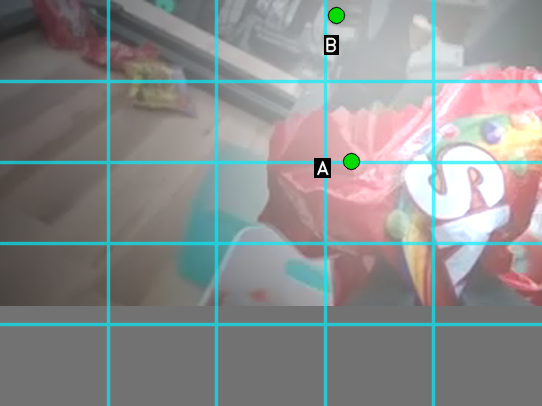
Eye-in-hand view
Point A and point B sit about 12.4in from each other.
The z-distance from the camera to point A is 4.2in.
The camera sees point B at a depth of 16.0in.
